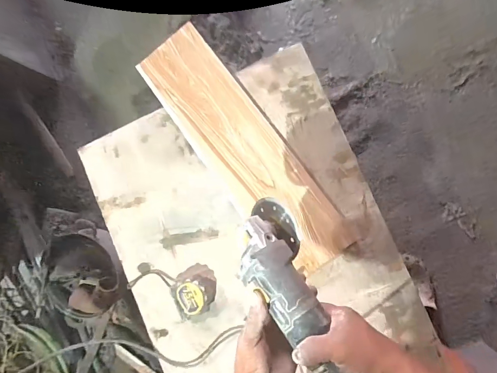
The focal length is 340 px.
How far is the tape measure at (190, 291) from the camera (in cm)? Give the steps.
Edges: (186, 269), (204, 312)
Physical size: about 10.3 cm
Apparent size = sqrt((204 - 186)^2 + (312 - 269)^2) = 47 px
Distance = focal length * physical size / apparent size = 340 * 10.3 / 47 = 74.5 cm
